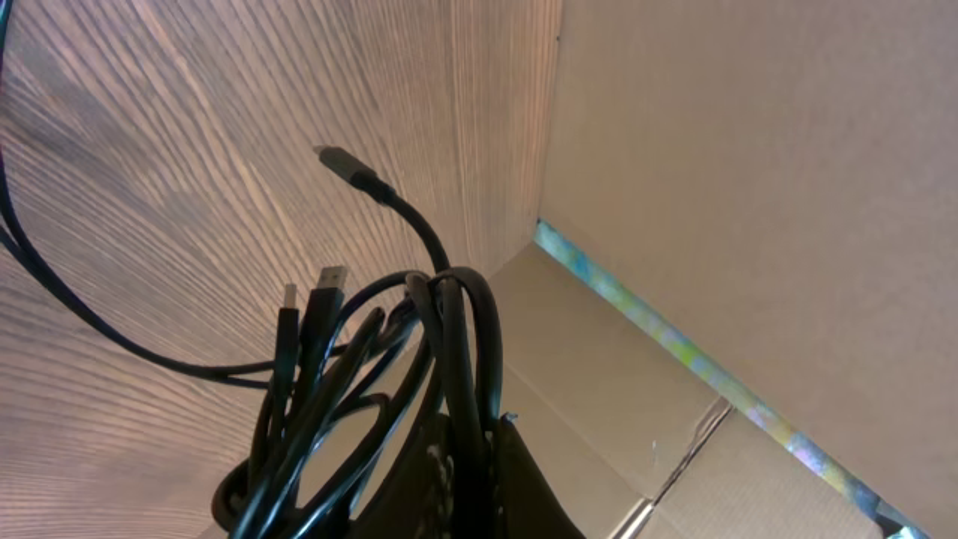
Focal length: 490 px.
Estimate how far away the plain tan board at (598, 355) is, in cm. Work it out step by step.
Real size ~ 20.8 cm
Edges: (553, 409), (628, 321)
Size in the image = sqrt((628 - 553)**2 + (409 - 321)**2) = 116 px
Distance = focal length * real size / size in the image = 490 * 20.8 / 116 = 87.9 cm
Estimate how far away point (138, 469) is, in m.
0.51
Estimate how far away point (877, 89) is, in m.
0.37
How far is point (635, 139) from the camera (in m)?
0.59
